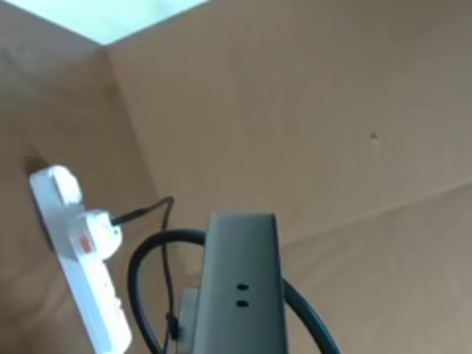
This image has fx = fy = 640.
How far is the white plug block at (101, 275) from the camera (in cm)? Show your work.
Physical size ~ 20.4 cm
Opposite edges: (58, 167), (129, 345)
Size in pixels = sqrt((129 - 58)**2 + (345 - 167)**2) = 192 px
Distance from the camera = focal length * physical size / size in pixels = 640 * 20.4 / 192 = 68.0 cm
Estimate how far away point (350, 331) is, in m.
1.052
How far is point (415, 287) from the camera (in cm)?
101.8
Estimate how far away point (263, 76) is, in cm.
102.6
